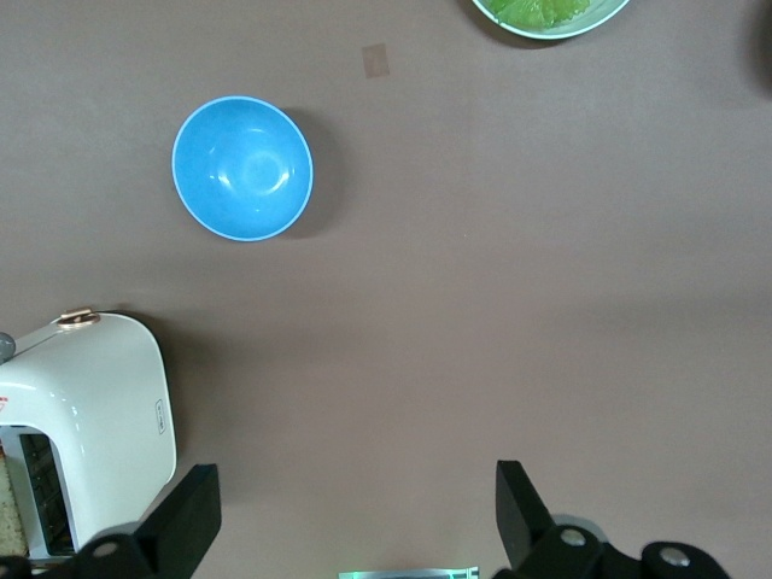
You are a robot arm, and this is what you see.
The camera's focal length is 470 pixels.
Q: Does the blue bowl near <243, 165> have a width larger than 50 mm? Reply YES or NO.
A: YES
Q: How far is it from the blue bowl near <243, 165> over to the toaster near <87, 428>? A rough figure will do. Reply in plain English.
A: Between the blue bowl near <243, 165> and the toaster near <87, 428>, the distance is 293 mm.
Q: Can you tell how far the blue bowl near <243, 165> is from the camera? A rough figure will do. Reply in plain English.
A: The camera is separated from the blue bowl near <243, 165> by 494 mm.
